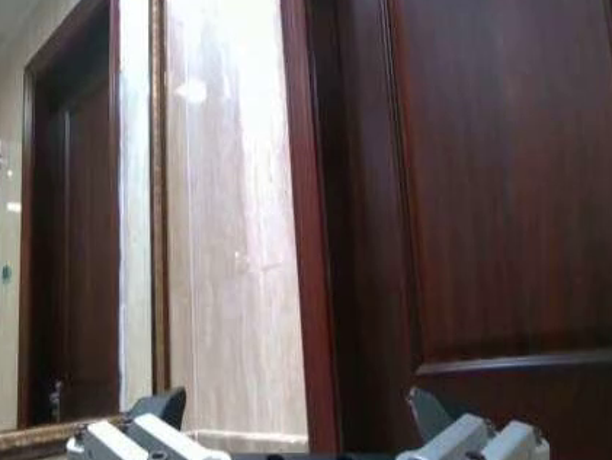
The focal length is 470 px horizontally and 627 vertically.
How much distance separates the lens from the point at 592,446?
0.734 meters

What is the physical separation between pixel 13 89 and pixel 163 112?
130.2cm

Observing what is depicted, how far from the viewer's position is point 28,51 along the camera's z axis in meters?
1.964

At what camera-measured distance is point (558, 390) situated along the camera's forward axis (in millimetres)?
770

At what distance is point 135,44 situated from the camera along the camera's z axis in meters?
1.453

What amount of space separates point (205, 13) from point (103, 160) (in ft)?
2.208

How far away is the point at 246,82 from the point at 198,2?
0.986ft

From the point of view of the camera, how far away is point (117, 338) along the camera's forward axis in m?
1.389

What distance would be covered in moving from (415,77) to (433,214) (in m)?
0.220

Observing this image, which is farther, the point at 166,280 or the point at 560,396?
the point at 166,280

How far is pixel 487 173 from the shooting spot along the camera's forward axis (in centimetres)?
87.2

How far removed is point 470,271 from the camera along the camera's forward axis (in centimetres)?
87.5

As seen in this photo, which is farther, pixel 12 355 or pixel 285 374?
pixel 12 355

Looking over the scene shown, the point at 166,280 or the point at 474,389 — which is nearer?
the point at 474,389

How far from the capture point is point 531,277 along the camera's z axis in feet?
2.662

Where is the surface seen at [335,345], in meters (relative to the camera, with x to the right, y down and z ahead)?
(0.057, 0.171, 0.930)

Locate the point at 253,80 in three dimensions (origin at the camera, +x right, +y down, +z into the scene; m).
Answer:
(-0.127, -0.271, 1.137)

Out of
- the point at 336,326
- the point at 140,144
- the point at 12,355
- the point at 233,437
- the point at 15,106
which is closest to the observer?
the point at 336,326

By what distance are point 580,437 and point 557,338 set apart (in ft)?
0.382

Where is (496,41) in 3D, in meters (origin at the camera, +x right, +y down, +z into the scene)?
(0.348, -0.259, 0.887)

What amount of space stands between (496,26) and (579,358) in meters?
0.458

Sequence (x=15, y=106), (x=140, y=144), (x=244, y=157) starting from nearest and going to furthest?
(x=244, y=157) → (x=140, y=144) → (x=15, y=106)

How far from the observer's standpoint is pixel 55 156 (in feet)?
6.288
